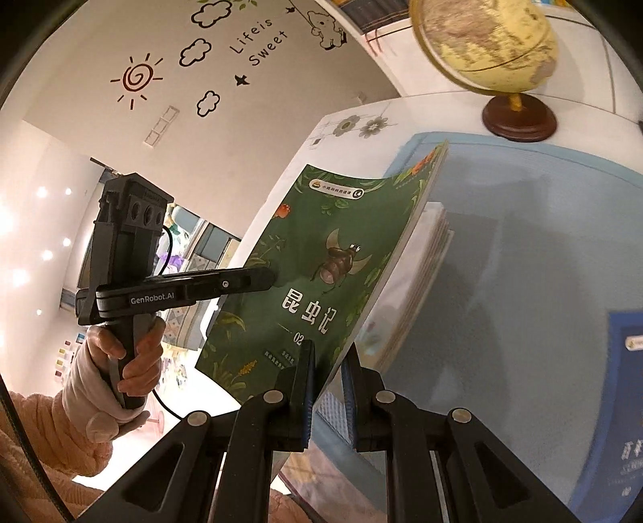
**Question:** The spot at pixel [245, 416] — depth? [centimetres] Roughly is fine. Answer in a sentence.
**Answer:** The spot at pixel [245, 416] has a depth from the camera of 6 cm.

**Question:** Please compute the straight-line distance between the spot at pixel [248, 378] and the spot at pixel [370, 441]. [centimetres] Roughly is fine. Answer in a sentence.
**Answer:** Between the spot at pixel [248, 378] and the spot at pixel [370, 441], the distance is 10 cm.

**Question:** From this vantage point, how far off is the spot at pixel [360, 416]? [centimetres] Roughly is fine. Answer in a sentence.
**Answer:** The distance between the lens and the spot at pixel [360, 416] is 7 cm.

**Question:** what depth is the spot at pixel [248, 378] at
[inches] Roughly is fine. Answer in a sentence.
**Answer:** The spot at pixel [248, 378] appears at a camera distance of 6 in.

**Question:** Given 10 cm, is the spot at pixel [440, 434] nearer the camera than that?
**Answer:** Yes.

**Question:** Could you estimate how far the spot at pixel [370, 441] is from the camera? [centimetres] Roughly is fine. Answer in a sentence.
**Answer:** The distance between the lens and the spot at pixel [370, 441] is 6 cm.

